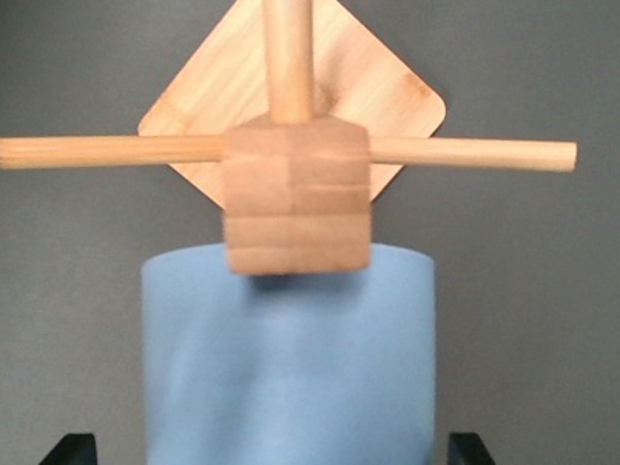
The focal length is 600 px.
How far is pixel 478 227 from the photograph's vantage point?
17.90 inches

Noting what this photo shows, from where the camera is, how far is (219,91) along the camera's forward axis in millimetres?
418

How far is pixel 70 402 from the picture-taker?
1.551ft

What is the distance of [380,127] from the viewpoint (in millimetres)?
431

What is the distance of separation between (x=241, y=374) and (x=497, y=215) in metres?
0.37

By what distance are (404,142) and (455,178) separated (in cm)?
26.5

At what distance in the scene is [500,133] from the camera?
0.44 meters

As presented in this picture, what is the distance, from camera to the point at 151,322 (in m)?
0.14

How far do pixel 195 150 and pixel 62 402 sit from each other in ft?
1.18

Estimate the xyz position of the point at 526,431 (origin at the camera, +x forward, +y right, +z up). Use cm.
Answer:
(49.1, 17.9, -16.5)

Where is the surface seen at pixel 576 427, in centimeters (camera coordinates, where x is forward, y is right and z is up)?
(49.2, 22.0, -16.1)

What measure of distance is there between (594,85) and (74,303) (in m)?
0.42

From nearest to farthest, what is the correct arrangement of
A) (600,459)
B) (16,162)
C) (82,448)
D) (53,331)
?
1. (82,448)
2. (16,162)
3. (53,331)
4. (600,459)

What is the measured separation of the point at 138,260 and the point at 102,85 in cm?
12.9

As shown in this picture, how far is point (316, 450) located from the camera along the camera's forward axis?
12.2 centimetres

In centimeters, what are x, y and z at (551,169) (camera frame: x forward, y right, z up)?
(19.1, 7.7, 2.0)

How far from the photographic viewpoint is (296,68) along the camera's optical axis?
0.12 m

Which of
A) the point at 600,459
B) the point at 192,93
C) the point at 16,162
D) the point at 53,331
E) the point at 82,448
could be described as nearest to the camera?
the point at 82,448

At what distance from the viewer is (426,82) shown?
432mm

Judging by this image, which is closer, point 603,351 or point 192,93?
point 192,93

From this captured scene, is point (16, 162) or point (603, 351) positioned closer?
point (16, 162)

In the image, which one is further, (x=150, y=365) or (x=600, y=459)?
(x=600, y=459)

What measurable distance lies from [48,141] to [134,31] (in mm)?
262
